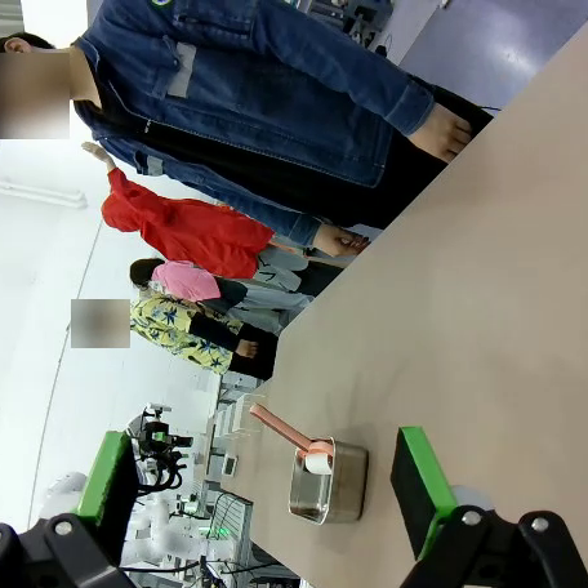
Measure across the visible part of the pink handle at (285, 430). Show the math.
True size: about 11.0 cm
Endpoints: (251, 406), (308, 446)
Size in pixels = sqrt((308 - 251)^2 + (446 - 406)^2) = 70 px
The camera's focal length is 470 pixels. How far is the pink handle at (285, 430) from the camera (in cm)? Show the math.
Depth = focal length * true size / size in pixels = 470 * 11.0 / 70 = 73.9 cm
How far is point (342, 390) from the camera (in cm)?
79.6
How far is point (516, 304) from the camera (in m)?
0.40
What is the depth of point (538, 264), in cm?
38.2
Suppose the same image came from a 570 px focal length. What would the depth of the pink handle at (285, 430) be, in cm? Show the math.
Depth = focal length * true size / size in pixels = 570 * 11.0 / 70 = 89.6 cm
